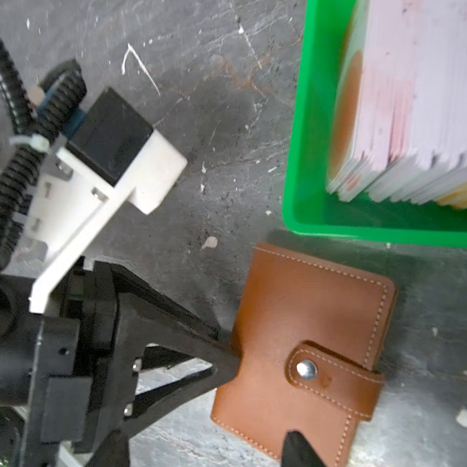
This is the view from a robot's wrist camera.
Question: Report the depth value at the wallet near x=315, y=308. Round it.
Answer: Approx. 17 centimeters.

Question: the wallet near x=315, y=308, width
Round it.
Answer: Approx. 8 centimeters.

